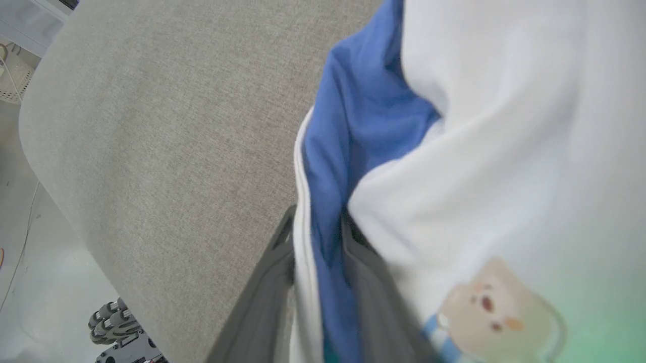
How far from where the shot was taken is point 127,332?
0.384 meters
